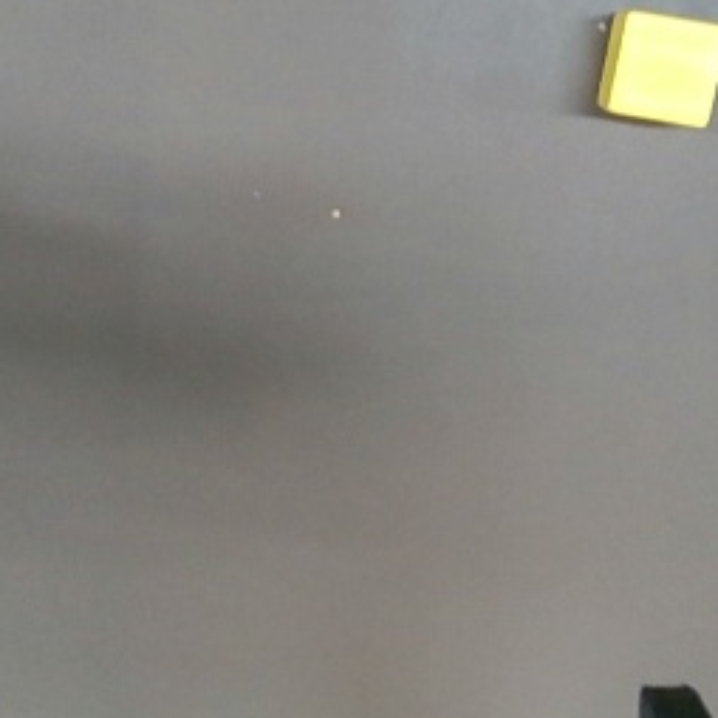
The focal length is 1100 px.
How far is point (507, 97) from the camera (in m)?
0.586
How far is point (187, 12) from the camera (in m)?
0.586
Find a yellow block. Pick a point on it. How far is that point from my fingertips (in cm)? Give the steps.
Where the fingertips would meet: at (319, 710), depth ≈ 16.4 cm
Yellow block: at (660, 72), depth ≈ 53.6 cm
Ahead = object depth − fingertip depth = 53.6 − 16.4 = 37.2 cm
Right of the fingertips ≈ 14.3 cm
Down from the fingertips ≈ -17.8 cm
Distance = √(ahead² + right² + down²) = √(37.2² + 14.3² + (-17.8)²) = 43.6 cm
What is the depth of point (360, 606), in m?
0.663
